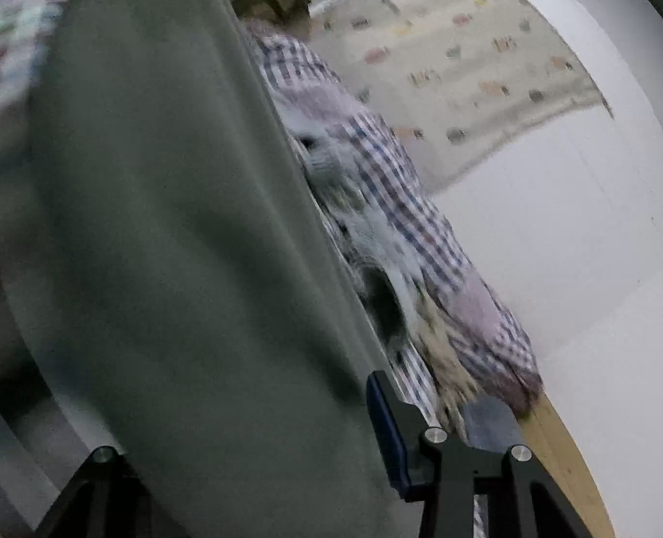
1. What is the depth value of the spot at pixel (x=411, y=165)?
1.081 m
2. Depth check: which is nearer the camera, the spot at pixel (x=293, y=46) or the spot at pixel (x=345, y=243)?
the spot at pixel (x=345, y=243)
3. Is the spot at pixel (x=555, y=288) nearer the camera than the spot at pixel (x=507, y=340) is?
no
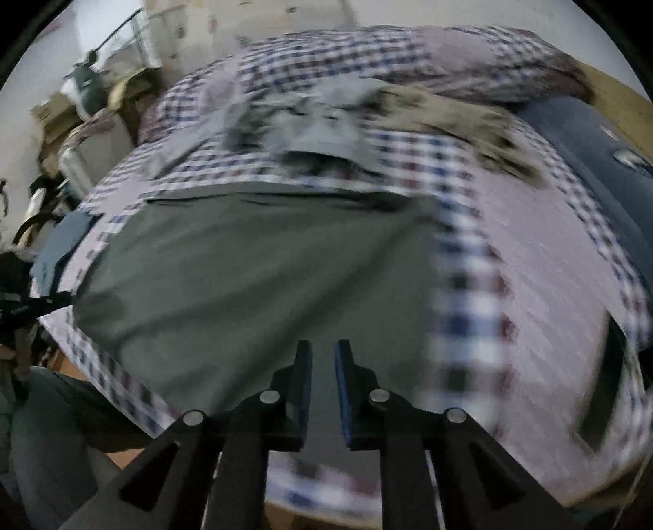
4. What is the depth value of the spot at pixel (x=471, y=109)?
0.334 m
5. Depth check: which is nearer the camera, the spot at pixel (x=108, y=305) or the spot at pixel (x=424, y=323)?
the spot at pixel (x=424, y=323)
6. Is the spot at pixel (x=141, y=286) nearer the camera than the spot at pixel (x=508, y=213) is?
yes
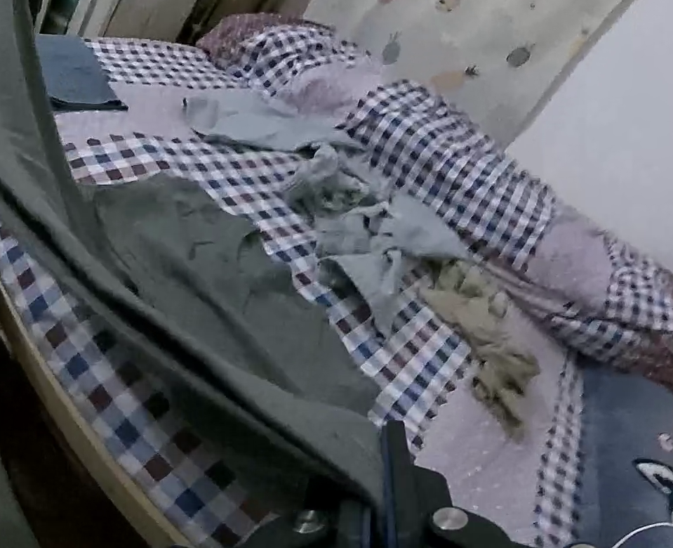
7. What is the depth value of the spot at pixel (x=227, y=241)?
0.589 m
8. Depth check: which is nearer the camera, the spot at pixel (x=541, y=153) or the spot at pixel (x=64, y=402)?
the spot at pixel (x=64, y=402)
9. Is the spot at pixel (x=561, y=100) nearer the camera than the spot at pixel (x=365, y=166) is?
no
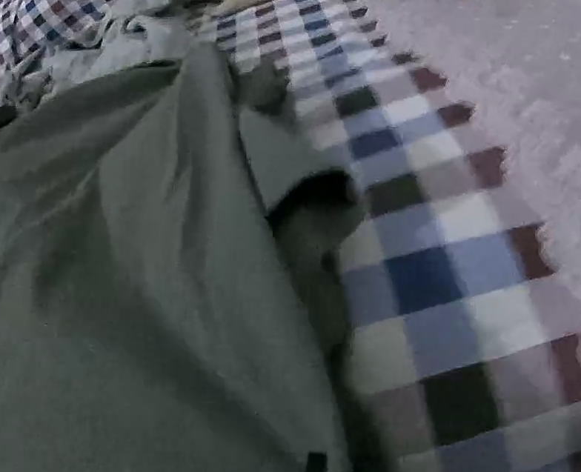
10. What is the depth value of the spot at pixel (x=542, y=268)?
0.180 m
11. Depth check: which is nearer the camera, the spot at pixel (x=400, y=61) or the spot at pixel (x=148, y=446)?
the spot at pixel (x=148, y=446)
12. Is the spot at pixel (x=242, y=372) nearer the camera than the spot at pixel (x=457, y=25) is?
yes
